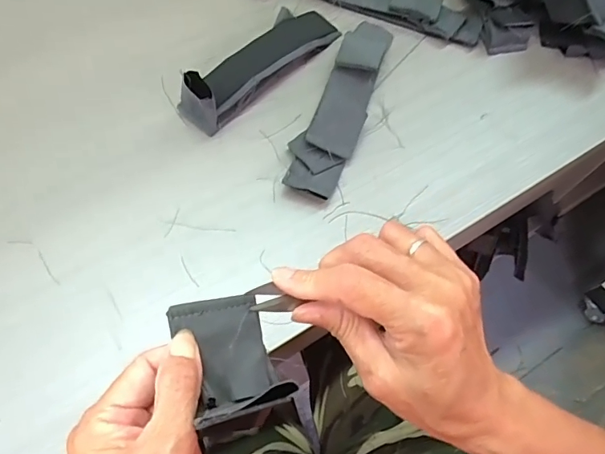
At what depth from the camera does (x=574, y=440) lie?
23.8 centimetres

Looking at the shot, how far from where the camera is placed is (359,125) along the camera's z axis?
1.393ft

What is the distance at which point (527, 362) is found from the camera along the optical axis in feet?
3.362

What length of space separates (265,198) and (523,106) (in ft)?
0.943

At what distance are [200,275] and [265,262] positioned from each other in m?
0.056

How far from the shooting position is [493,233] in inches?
34.61

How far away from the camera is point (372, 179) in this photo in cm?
42.3

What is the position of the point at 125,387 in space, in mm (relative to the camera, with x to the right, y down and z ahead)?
(-85, 77, 216)

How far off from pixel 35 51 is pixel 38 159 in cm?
20.8

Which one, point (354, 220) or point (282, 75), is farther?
point (282, 75)

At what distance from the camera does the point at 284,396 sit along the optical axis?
180 millimetres

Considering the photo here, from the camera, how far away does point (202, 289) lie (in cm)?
37.3

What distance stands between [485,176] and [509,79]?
0.436 ft

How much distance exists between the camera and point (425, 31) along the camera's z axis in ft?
1.625

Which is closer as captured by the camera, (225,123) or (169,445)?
(169,445)

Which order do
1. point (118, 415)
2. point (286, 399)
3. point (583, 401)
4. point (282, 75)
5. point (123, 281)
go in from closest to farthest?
point (286, 399)
point (118, 415)
point (123, 281)
point (282, 75)
point (583, 401)

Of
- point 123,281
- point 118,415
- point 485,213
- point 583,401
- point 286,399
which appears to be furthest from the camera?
point 583,401

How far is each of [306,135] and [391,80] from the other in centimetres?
12.4

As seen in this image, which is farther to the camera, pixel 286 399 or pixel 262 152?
pixel 262 152

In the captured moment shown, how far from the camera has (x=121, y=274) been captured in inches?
14.67

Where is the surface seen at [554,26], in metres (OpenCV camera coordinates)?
(0.271, -0.217, 0.485)

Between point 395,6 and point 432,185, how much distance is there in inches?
8.41

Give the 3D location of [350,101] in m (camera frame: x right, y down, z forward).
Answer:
(0.045, -0.119, 0.427)
